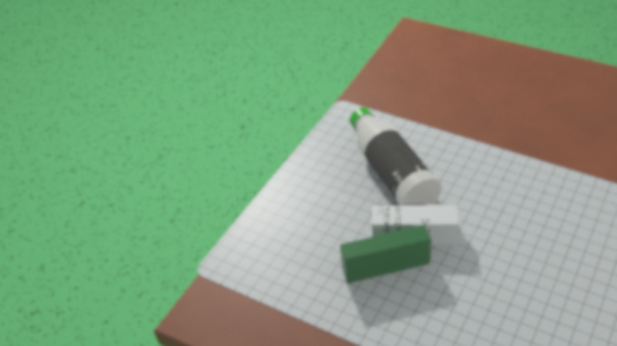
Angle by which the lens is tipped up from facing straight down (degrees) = 45
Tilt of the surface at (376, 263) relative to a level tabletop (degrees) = 90
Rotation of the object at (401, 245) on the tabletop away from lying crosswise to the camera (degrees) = 12
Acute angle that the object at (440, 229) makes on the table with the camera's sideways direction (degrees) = 5
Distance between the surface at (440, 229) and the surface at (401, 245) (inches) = 2
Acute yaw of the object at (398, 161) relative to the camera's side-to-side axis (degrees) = 66
